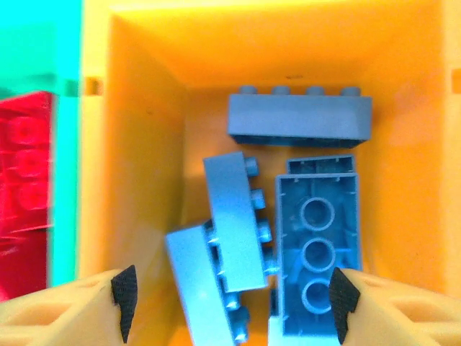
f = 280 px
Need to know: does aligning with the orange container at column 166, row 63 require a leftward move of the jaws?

yes

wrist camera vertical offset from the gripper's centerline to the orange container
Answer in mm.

About 63 millimetres up.

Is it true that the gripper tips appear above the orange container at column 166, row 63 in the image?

No.

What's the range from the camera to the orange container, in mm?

It's 131 millimetres away.

